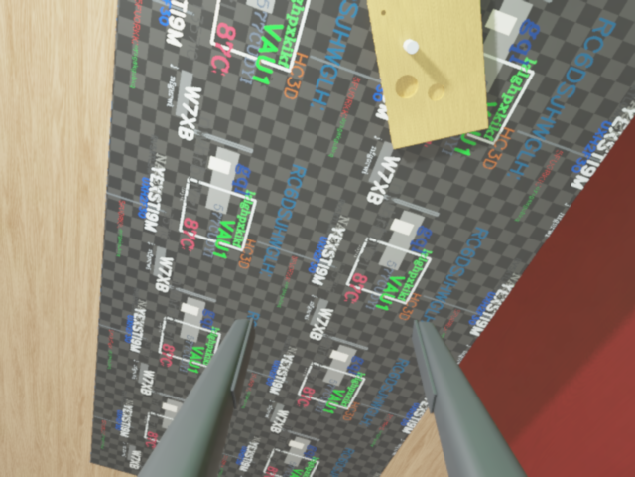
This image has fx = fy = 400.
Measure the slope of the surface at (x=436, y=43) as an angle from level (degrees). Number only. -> 0
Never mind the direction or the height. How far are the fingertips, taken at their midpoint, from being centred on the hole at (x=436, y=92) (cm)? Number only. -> 9.5
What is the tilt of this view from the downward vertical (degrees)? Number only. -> 29
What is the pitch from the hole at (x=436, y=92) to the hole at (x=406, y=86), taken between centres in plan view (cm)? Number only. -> 2.9
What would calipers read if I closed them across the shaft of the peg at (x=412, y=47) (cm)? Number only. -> 1.0
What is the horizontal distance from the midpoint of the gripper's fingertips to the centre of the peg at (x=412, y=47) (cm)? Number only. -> 10.4
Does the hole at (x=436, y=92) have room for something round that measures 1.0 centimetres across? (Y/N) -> Y
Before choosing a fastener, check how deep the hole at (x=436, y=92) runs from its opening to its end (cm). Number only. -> 0.4
